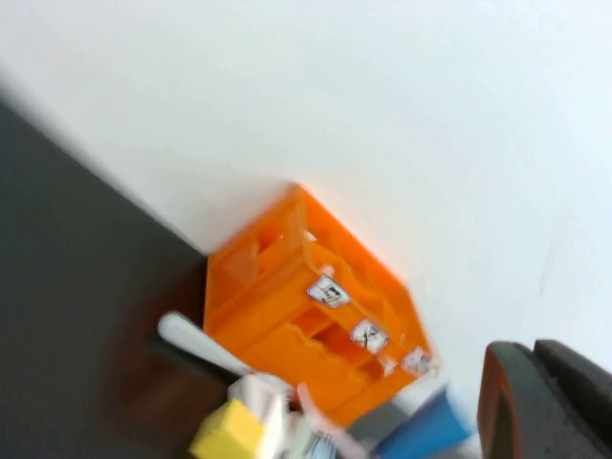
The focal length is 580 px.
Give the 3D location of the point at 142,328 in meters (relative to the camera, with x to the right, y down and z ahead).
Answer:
(-0.133, 0.076, 0.480)

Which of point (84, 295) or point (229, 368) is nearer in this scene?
point (84, 295)

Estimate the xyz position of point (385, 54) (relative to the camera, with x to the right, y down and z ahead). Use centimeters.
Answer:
(7.4, -16.1, 51.2)

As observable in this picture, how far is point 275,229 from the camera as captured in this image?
55.3cm

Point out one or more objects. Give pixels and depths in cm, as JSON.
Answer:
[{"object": "holder", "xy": [306, 306], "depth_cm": 48.3}]

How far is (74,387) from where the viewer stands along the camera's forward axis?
389 mm

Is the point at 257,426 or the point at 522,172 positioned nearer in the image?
the point at 257,426

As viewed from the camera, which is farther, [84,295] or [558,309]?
[558,309]

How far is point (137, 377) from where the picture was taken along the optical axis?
44.0 cm

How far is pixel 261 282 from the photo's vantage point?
19.41 inches

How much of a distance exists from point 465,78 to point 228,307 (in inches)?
11.75

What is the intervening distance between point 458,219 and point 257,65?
0.881 ft

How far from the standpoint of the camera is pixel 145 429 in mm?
416

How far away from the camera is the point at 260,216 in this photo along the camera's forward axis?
589 mm

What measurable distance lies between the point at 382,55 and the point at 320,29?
61 mm

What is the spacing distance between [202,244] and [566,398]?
533 millimetres

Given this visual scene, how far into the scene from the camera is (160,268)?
555 millimetres

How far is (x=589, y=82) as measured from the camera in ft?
1.78
